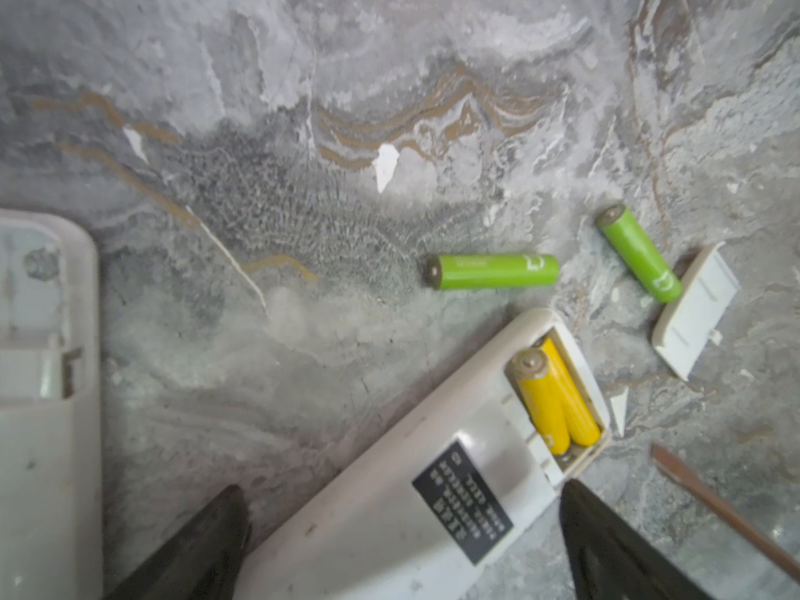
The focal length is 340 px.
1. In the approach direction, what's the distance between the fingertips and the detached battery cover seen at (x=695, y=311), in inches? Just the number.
2.7
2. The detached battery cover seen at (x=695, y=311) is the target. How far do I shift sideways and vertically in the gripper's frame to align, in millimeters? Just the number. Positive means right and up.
[130, 21]
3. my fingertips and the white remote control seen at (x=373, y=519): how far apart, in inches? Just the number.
0.3
